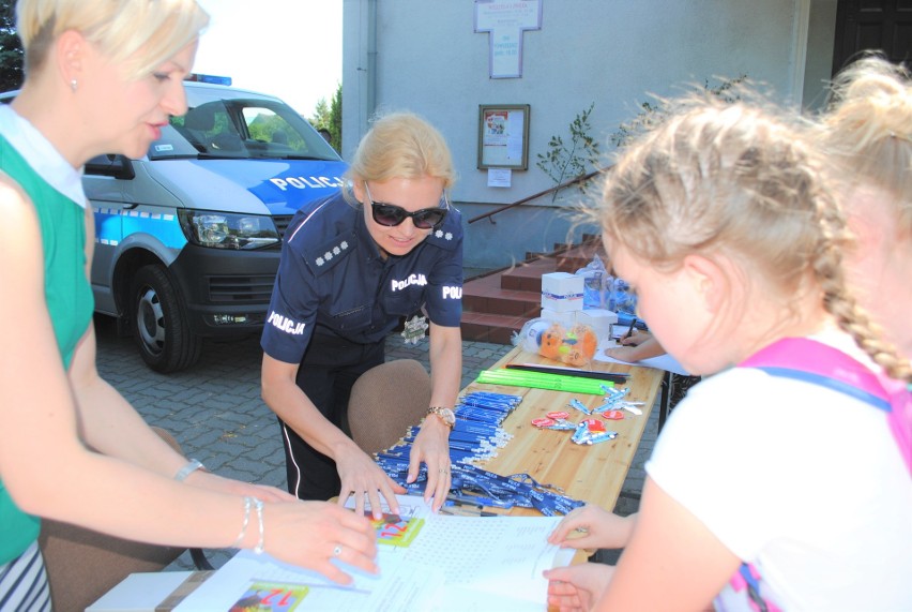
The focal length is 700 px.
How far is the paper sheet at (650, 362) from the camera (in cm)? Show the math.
Edge pixels: (595, 357), (688, 373)
Physical size ≈ 38.2 cm
Apparent size = sqrt((688 - 595)^2 + (373 - 357)^2) = 94 px
Distance = focal length * physical size / apparent size = 700 * 38.2 / 94 = 284.5 cm
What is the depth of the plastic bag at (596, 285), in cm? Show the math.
Edge pixels: (593, 256), (608, 309)
Physical size ≈ 28.4 cm
Apparent size = sqrt((608 - 593)^2 + (309 - 256)^2) = 55 px
Distance = focal length * physical size / apparent size = 700 * 28.4 / 55 = 361.5 cm
